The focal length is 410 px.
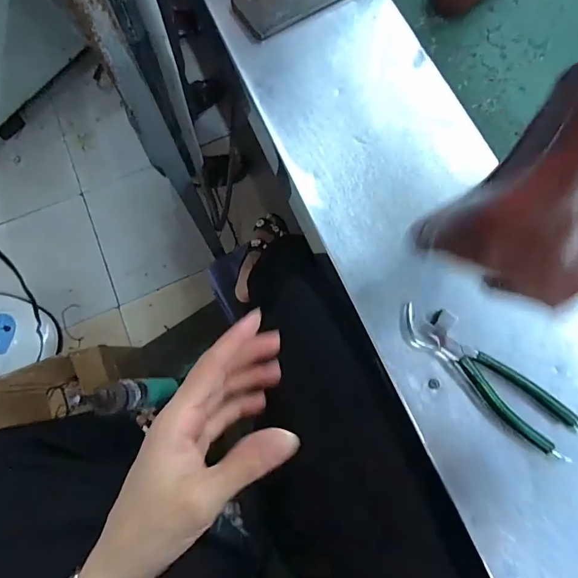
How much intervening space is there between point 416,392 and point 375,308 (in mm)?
93

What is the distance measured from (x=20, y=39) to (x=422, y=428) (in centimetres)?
145.0

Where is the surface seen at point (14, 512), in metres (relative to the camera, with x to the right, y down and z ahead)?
(-0.297, 0.239, 0.459)

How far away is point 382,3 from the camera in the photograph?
51.4 cm

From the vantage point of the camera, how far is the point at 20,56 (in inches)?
45.39

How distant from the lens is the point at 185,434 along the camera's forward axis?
9.61 inches

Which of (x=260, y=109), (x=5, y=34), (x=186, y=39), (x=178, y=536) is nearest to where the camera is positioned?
(x=178, y=536)

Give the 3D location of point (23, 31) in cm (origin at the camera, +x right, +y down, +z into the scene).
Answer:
(-78.1, -75.8, 111.6)

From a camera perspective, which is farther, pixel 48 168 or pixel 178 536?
pixel 48 168

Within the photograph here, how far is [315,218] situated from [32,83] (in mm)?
1305

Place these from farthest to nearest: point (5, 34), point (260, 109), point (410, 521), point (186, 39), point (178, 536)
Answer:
point (186, 39) → point (5, 34) → point (260, 109) → point (410, 521) → point (178, 536)

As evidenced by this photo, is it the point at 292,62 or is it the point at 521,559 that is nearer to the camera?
the point at 521,559

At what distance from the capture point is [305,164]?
18.65 inches

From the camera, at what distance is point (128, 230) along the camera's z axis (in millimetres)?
1271

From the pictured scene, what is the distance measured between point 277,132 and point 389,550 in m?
0.441

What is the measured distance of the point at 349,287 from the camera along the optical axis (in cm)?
45.0

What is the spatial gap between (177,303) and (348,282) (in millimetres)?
893

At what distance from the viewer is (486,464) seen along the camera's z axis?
41.5 cm

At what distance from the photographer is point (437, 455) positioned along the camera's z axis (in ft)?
1.364

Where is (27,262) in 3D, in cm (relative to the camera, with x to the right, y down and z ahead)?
(-77.5, -8.3, 118.9)

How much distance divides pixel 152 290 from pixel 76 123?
0.674m

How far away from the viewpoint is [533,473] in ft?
1.350
